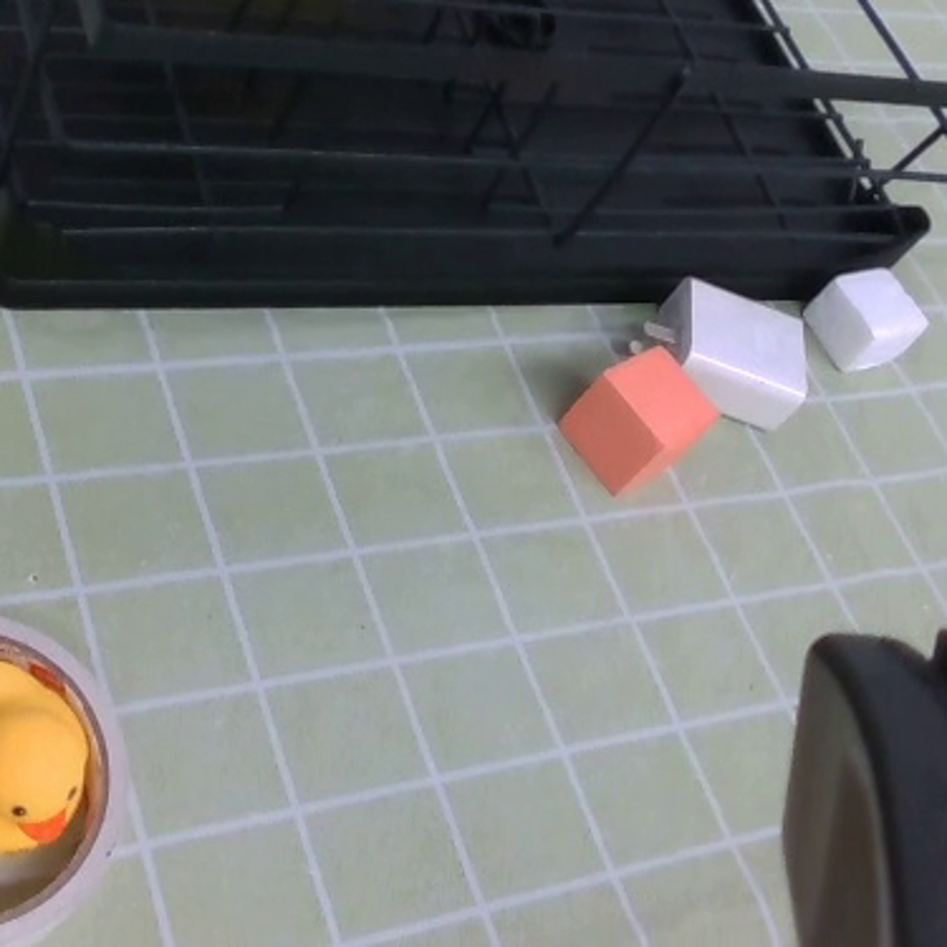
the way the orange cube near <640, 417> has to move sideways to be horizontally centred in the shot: left.
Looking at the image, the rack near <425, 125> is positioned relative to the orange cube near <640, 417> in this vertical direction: up.
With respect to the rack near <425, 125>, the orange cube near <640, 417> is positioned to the right in the frame.
